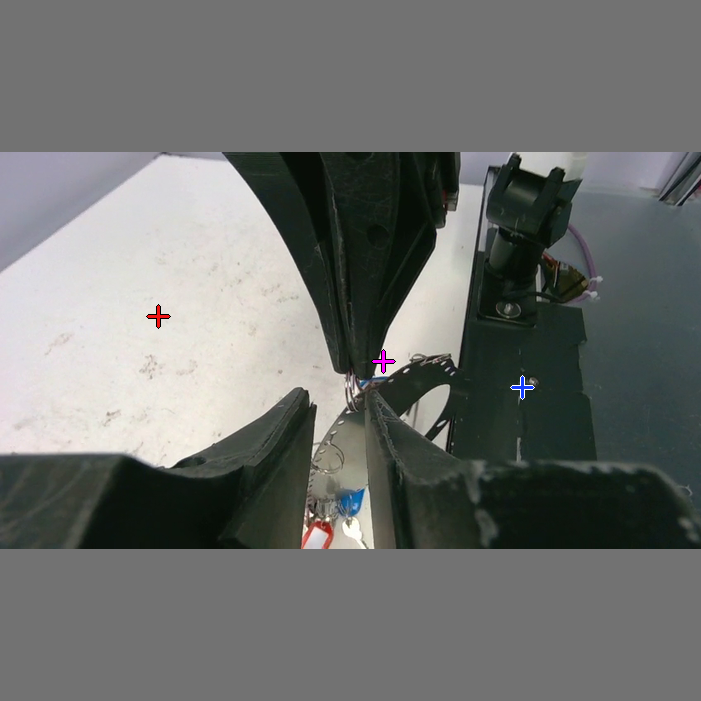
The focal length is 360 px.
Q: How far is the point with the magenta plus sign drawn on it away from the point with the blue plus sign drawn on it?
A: 154 millimetres
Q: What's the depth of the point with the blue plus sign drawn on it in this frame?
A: 384 millimetres
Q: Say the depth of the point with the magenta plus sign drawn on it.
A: 416 millimetres
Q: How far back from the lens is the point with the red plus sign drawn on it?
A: 478 millimetres
